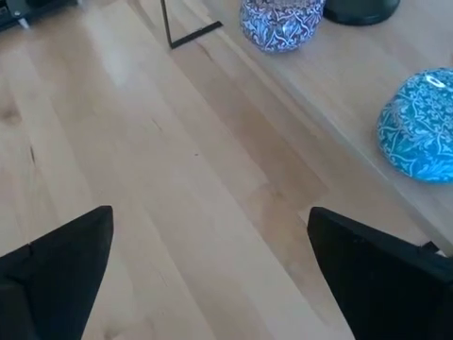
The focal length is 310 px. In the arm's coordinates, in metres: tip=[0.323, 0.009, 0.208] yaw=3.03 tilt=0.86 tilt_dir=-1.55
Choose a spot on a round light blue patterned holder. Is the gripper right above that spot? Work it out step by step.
Round light blue patterned holder: at (433, 122)
Where the gripper would land: (228, 293)
Offset right in the picture ≈ 0.115 m
Offset up in the picture ≈ 0.063 m
Picture right, in the arm's axes = (cos(yaw), sin(yaw)) = (cos(3.03), sin(3.03)) = (-0.994, 0.111)
Picture up, in the arm's axes = (-sin(yaw), cos(yaw)) = (-0.111, -0.994)
Move = offset right × picture right + offset up × picture up = 0.115 × (-0.994, 0.111) + 0.063 × (-0.111, -0.994) = (-0.121, -0.050) m
New position = tip + move = (0.323, 0.009) + (-0.121, -0.050) = (0.202, -0.041) m
Length of the move = √((-0.121)² + (-0.050)²) = 0.131 m
Lined up (within 0.02 m)? 0.131 ≥ 0.02, so no
